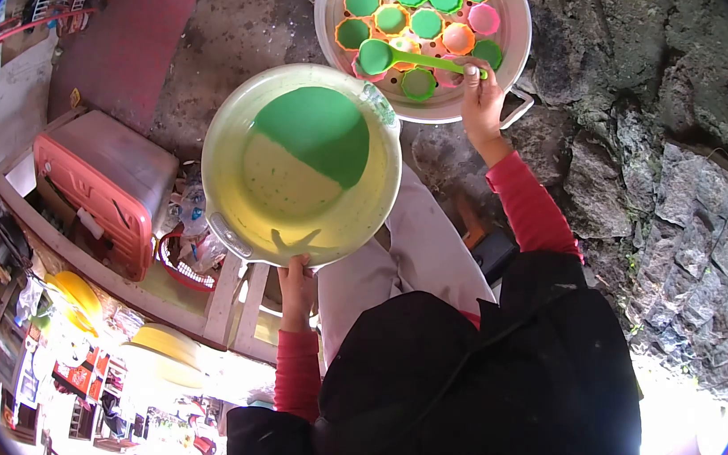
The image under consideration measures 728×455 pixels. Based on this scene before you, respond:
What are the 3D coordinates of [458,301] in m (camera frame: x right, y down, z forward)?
(0.165, 0.130, 0.449)

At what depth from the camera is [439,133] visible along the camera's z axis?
1001 mm

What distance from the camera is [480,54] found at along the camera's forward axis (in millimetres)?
419

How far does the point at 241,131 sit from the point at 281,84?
10.6 centimetres

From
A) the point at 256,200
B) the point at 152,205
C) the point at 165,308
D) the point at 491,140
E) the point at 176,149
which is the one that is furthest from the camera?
the point at 176,149

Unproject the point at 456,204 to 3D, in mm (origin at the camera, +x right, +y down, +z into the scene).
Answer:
(396, -95, 1124)

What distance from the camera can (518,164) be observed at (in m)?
0.331

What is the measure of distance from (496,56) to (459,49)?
0.267 feet

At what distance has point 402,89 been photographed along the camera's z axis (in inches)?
19.02

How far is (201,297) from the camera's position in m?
1.194

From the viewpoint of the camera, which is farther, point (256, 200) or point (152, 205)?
point (152, 205)

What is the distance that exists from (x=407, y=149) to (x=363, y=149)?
618 millimetres

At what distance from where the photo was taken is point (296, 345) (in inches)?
15.53

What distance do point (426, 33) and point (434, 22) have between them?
0.093 ft

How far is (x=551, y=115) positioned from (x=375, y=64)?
0.585 m

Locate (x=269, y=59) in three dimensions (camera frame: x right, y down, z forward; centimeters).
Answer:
(-32.9, -57.6, 77.7)

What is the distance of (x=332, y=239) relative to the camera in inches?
18.18

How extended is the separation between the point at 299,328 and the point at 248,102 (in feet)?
1.175

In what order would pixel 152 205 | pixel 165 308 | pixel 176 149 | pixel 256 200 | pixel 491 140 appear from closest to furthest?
pixel 491 140 → pixel 256 200 → pixel 165 308 → pixel 152 205 → pixel 176 149

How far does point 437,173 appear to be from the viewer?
1.111m

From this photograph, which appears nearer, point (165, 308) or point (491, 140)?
point (491, 140)

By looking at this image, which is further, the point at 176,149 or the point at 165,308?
the point at 176,149

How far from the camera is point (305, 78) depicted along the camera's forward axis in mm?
374
